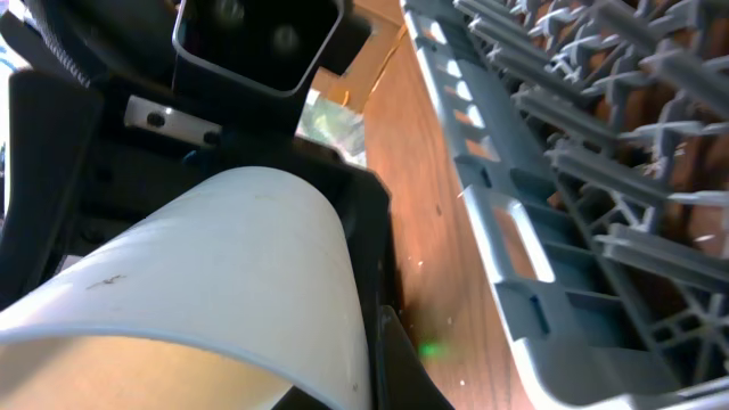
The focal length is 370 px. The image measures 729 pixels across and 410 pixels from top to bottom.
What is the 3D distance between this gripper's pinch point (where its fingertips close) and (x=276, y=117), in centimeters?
9.1

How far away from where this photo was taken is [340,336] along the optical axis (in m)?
0.077

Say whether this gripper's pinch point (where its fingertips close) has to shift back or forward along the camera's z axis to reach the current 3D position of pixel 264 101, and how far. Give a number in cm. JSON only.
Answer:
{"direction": "forward", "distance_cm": 4.3}

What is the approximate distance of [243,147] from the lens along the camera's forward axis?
0.139 meters

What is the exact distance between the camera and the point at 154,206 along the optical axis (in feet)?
0.437

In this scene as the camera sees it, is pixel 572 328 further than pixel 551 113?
No

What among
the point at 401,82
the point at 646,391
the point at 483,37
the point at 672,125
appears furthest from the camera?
the point at 401,82

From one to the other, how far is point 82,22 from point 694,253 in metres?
0.283

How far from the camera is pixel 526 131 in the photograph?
0.298 m

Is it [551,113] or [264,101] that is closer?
[264,101]

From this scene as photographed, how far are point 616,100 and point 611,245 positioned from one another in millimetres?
141

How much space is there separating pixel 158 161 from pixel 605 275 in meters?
0.240

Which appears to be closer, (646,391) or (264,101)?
(264,101)

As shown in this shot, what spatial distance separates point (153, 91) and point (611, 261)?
0.251m

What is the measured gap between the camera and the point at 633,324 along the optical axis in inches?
7.64

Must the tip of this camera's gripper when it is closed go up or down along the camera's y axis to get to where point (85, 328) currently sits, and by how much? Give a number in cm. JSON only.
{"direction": "up", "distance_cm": 1.7}

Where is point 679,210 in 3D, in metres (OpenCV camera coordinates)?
(0.172, 0.004, 0.198)

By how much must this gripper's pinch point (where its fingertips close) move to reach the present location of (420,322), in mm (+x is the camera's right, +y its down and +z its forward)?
(66, 97, 313)

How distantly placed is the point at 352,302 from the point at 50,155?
8.7cm

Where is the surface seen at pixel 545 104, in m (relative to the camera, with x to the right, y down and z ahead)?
(0.106, -0.057, 0.212)

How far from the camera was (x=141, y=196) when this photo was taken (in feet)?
0.434

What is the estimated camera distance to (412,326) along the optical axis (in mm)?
420

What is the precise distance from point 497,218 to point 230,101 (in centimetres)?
16.0

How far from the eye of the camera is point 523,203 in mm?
233

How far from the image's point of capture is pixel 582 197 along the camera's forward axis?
24.3 centimetres

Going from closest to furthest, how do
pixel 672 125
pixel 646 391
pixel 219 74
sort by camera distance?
pixel 219 74, pixel 646 391, pixel 672 125

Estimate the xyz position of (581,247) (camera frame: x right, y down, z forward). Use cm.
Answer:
(13.8, 2.8, 23.1)
